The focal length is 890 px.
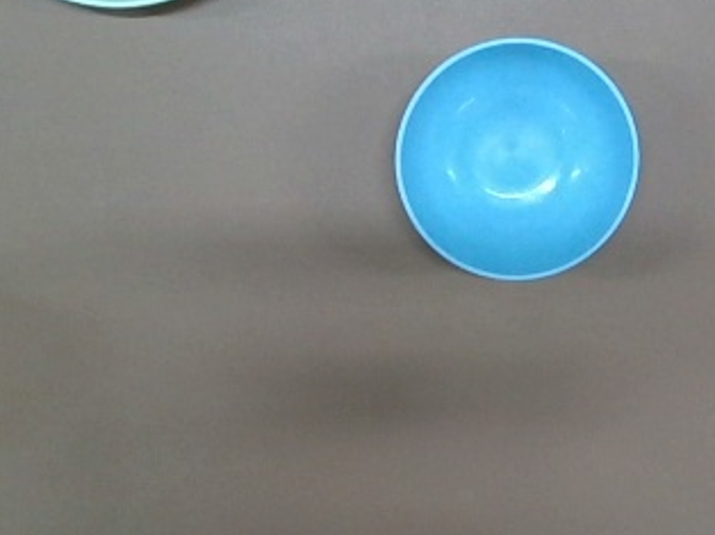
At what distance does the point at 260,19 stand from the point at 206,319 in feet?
0.62

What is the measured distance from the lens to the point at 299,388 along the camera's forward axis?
579 millimetres

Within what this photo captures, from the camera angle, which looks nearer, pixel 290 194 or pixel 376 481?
pixel 290 194

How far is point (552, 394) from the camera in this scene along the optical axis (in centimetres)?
56.5

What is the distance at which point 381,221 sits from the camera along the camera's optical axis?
21.67 inches

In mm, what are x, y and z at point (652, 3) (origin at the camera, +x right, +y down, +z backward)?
(175, -158, -506)

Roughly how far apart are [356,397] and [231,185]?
0.510ft

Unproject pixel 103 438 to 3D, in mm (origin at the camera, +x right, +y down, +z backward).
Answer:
(-161, 111, -599)

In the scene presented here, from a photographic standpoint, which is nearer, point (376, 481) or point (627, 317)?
point (627, 317)

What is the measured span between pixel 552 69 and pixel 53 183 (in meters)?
0.31

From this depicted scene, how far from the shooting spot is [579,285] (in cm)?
54.7

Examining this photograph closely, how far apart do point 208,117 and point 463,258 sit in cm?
17.6

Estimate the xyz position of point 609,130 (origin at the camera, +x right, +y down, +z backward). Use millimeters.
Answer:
(142, -77, -483)

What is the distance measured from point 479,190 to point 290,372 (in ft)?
0.56

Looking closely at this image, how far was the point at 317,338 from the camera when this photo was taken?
0.57 m

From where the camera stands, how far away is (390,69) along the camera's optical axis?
1.739ft

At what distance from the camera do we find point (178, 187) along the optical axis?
557 mm

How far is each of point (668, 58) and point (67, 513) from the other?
0.48 metres

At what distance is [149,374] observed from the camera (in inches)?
23.07

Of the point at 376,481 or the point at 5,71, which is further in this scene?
the point at 376,481

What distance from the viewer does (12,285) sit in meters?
0.58
